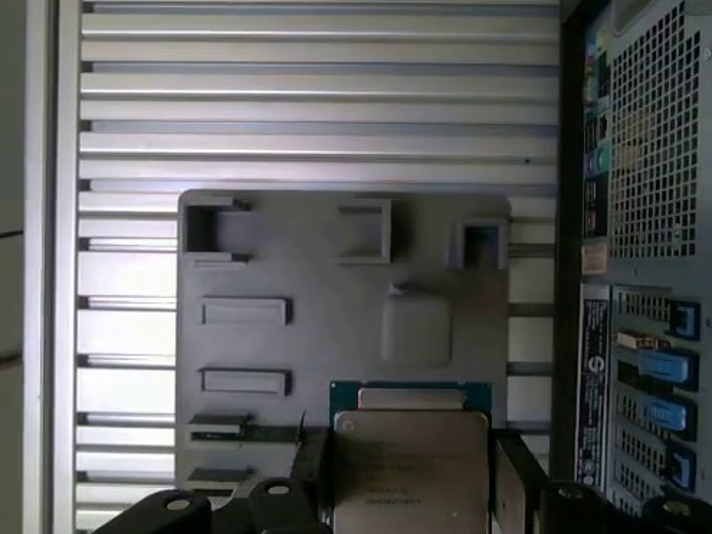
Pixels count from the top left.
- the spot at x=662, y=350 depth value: 242 mm
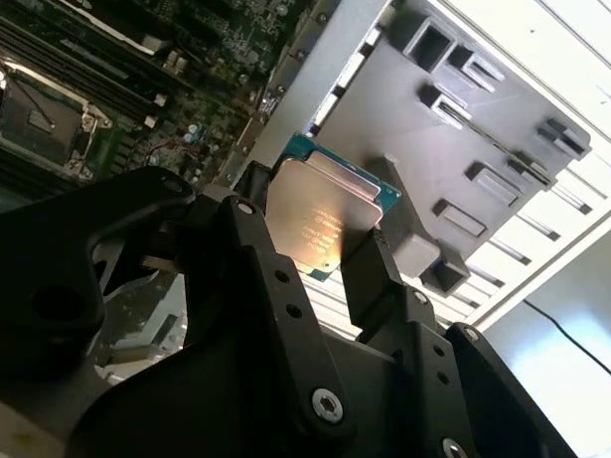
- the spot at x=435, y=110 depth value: 320 mm
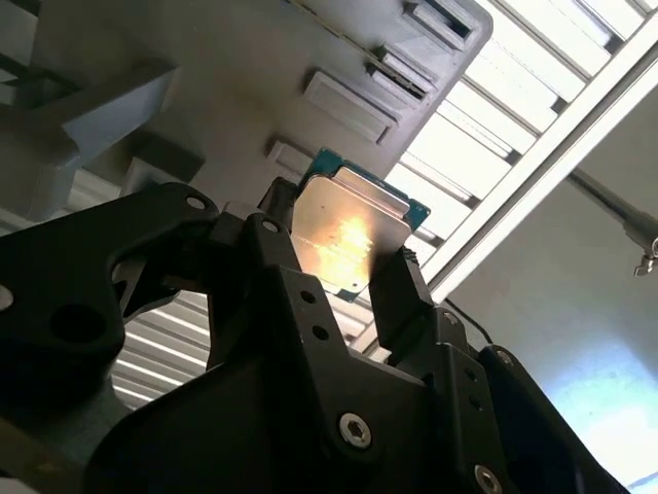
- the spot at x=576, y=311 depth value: 1480 mm
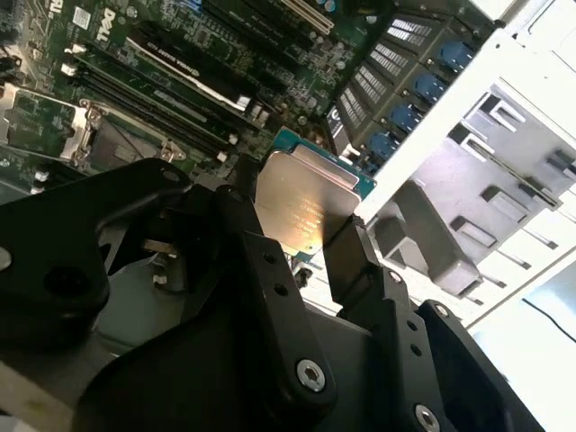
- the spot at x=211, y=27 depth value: 289 mm
